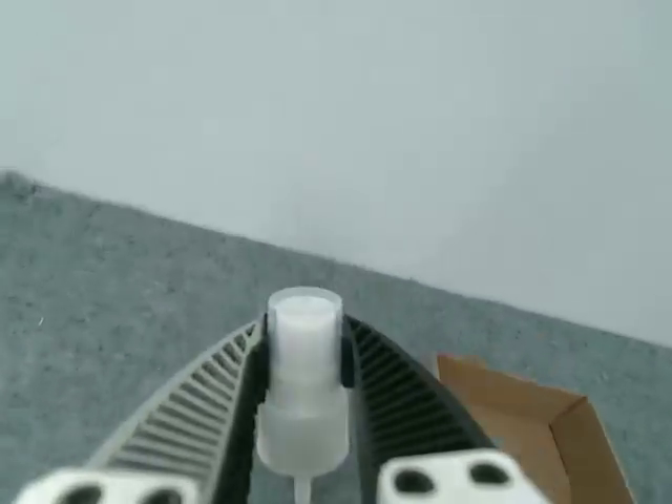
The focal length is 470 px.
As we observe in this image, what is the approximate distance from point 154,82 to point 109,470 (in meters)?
0.47

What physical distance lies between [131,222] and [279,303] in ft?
1.48

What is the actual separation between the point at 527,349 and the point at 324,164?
0.34 m

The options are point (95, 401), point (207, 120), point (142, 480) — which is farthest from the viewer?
point (207, 120)

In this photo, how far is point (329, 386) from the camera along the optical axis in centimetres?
12.6

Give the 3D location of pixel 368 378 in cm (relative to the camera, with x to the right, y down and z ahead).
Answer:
(0.7, 2.6, 10.2)

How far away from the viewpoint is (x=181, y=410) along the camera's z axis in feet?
0.29

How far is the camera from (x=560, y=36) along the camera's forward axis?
429mm

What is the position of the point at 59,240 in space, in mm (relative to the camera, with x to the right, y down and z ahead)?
(-270, -15, 465)

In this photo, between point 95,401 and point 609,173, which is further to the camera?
point 609,173

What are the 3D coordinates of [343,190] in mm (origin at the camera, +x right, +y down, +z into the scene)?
(10, -77, 554)

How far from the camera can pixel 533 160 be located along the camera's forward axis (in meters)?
0.52

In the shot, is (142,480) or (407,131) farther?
(407,131)

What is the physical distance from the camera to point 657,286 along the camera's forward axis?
2.085 feet

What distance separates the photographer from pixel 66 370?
14.67 inches

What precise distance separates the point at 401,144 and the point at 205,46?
218mm

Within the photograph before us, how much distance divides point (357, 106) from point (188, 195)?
227mm

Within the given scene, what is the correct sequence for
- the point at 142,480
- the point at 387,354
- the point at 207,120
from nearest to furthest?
the point at 142,480, the point at 387,354, the point at 207,120

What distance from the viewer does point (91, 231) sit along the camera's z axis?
0.49 m

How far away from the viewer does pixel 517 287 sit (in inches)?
25.59

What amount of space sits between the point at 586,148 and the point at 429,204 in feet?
0.57

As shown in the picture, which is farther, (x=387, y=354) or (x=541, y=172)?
(x=541, y=172)

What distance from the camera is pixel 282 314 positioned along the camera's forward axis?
0.12m
